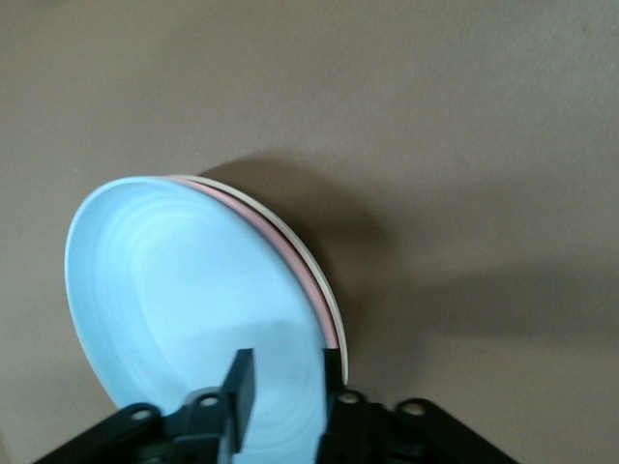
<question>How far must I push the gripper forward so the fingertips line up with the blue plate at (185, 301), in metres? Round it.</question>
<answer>0.06 metres</answer>
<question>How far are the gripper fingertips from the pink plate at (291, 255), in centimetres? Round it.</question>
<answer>5 centimetres</answer>
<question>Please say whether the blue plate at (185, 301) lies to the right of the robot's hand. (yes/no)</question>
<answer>no</answer>
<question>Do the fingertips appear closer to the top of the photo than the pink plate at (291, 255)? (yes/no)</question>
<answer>no</answer>
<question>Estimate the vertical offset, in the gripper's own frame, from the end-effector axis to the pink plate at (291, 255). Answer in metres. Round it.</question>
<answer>up by 0.05 metres</answer>
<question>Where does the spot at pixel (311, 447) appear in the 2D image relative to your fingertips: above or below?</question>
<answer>below</answer>
